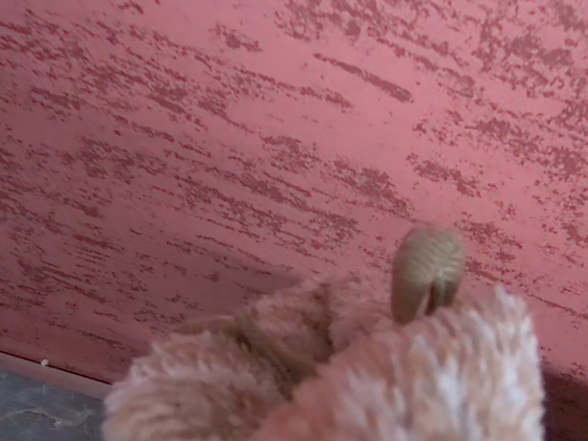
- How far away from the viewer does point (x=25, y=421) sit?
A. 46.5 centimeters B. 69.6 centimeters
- A. 46.5 centimeters
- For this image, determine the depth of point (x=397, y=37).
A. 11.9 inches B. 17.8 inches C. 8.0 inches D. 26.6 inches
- A. 11.9 inches
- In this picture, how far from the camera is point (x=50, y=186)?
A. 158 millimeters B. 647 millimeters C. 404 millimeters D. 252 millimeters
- C. 404 millimeters
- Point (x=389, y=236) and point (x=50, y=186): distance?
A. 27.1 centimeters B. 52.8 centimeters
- A. 27.1 centimeters
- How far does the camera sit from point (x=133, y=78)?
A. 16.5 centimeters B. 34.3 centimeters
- B. 34.3 centimeters
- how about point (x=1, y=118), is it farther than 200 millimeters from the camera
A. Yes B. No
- A. Yes
